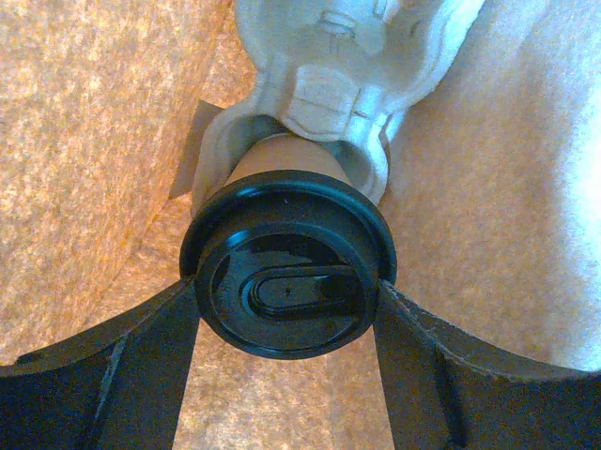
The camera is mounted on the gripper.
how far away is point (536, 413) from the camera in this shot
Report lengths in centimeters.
Looks like 4.9 centimeters.
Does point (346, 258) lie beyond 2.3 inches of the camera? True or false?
true
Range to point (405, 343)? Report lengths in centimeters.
The camera is 10.1 centimeters from point (405, 343).
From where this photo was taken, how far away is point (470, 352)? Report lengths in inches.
Roughly 3.1 inches.
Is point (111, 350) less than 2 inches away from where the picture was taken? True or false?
false
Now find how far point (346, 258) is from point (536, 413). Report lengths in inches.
Somewhere around 3.4 inches.
